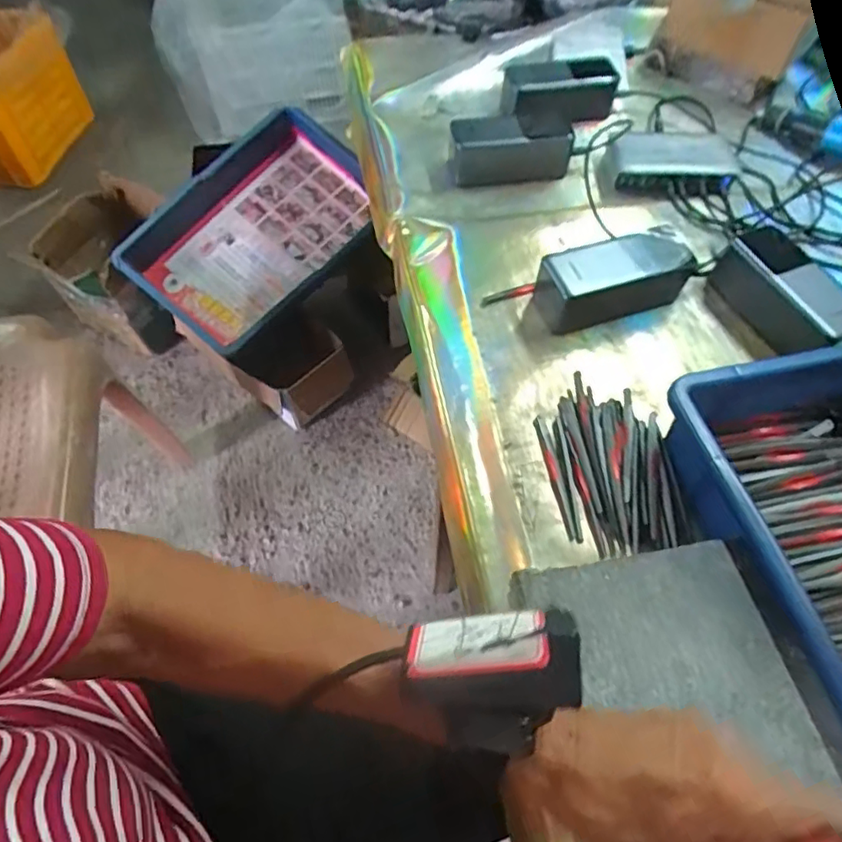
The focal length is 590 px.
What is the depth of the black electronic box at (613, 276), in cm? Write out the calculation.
Opposite edges: (531, 301), (695, 257)
True span ~ 14.8 cm
Apparent span = sqrt((695 - 531)**2 + (301 - 257)**2) = 170 px
Depth = focal length * true span / apparent span = 590 * 14.8 / 170 = 51.4 cm
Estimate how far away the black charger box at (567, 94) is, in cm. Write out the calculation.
Opposite edges: (500, 97), (618, 85)
True span ~ 13.3 cm
Apparent span = sqrt((618 - 500)**2 + (97 - 85)**2) = 119 px
Depth = focal length * true span / apparent span = 590 * 13.3 / 119 = 65.9 cm
